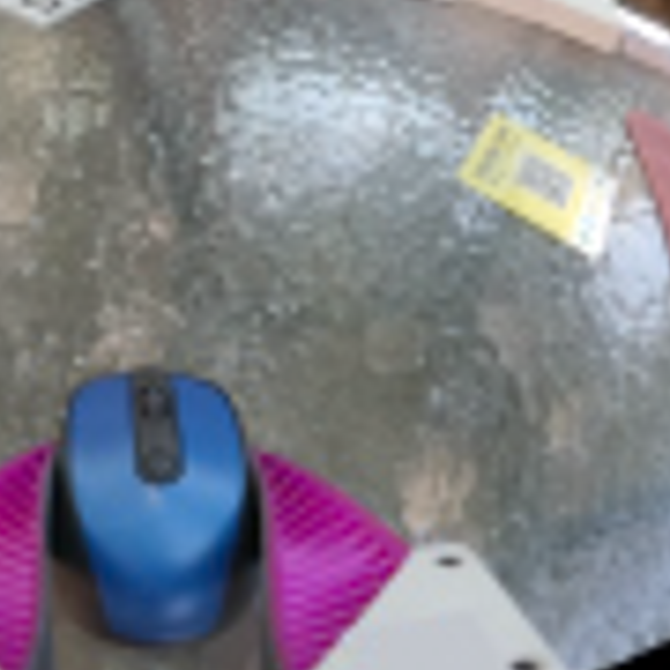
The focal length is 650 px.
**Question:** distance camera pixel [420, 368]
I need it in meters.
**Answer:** Somewhere near 0.261 m.

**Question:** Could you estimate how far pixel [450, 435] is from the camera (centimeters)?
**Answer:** That's 24.6 cm.

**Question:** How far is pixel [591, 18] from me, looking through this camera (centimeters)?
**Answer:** Around 46.3 cm.

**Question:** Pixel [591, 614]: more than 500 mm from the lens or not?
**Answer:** no

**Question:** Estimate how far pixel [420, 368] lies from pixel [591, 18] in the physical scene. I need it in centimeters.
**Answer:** roughly 37.8 cm

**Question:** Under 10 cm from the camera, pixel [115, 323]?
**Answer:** no

